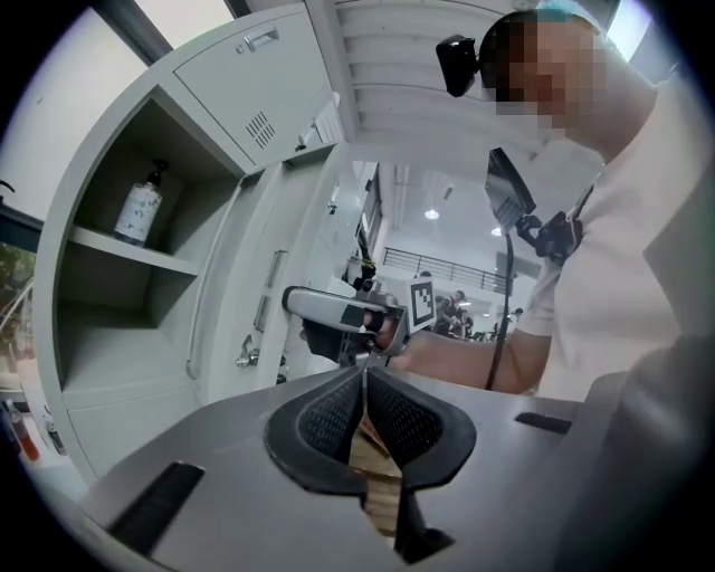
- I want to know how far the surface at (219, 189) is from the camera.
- 26.8 centimetres.
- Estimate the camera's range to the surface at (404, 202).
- 538.9 centimetres.
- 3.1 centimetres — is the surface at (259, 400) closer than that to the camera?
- No.
